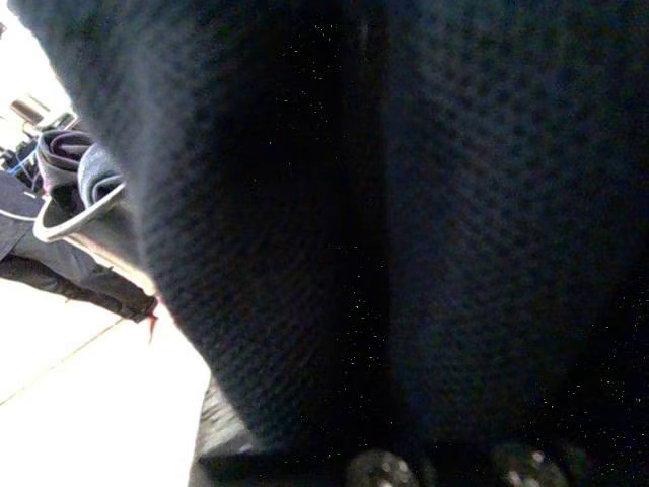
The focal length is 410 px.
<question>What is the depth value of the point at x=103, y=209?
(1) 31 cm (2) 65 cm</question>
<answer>(1) 31 cm</answer>
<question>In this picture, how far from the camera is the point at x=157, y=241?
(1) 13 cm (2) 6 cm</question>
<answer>(2) 6 cm</answer>
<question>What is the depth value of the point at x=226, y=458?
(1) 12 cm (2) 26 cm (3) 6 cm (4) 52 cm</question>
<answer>(3) 6 cm</answer>
